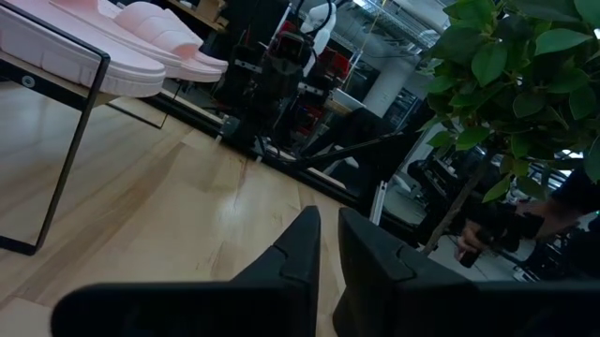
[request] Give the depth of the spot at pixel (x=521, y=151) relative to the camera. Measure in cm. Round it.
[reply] 25
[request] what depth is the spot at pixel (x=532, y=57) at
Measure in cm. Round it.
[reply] 23
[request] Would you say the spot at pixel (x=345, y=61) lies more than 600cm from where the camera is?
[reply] No.
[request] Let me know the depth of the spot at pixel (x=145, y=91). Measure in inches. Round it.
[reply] 10
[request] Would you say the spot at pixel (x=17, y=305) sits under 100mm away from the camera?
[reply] No.
